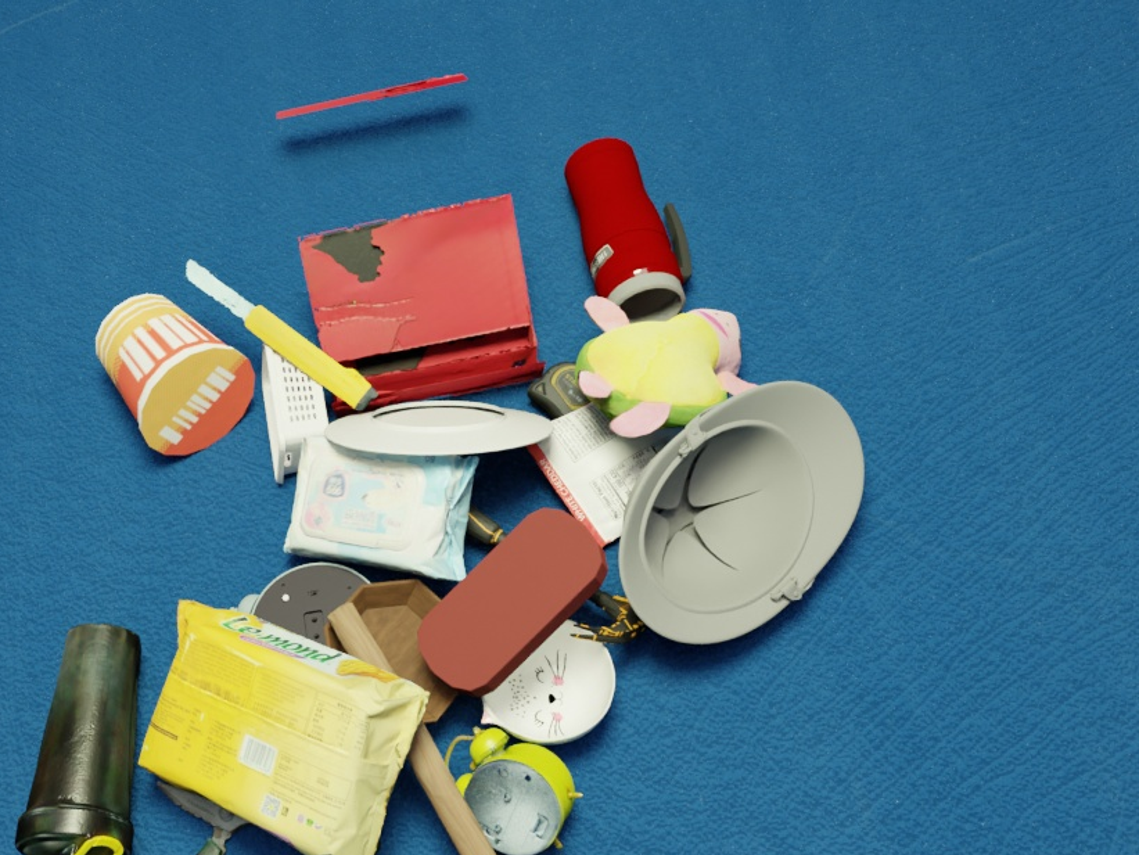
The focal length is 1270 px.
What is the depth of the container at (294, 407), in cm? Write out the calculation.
Edge pixels: (264, 347), (283, 483)
Actual size across the line of sight ~ 13.3 cm
Size in the image = sqrt((283 - 264)**2 + (483 - 347)**2) = 137 px
Depth = focal length * actual size / size in the image = 1270 * 13.3 / 137 = 123.3 cm
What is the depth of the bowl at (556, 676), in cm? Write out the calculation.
Edge pixels: (512, 735), (607, 648)
Actual size across the line of sight ~ 11.1 cm
Size in the image = sqrt((607 - 512)**2 + (735 - 648)**2) = 129 px
Depth = focal length * actual size / size in the image = 1270 * 11.1 / 129 = 109.3 cm
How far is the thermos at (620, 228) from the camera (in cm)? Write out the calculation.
Edge pixels: (608, 138), (653, 320)
Actual size across the line of sight ~ 19.1 cm
Size in the image = sqrt((653 - 608)**2 + (320 - 138)**2) = 187 px
Depth = focal length * actual size / size in the image = 1270 * 19.1 / 187 = 129.7 cm
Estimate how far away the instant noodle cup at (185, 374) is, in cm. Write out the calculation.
Edge pixels: (133, 296), (215, 442)
Actual size across the line of sight ~ 16.4 cm
Size in the image = sqrt((215 - 133)**2 + (442 - 296)**2) = 167 px
Depth = focal length * actual size / size in the image = 1270 * 16.4 / 167 = 124.7 cm
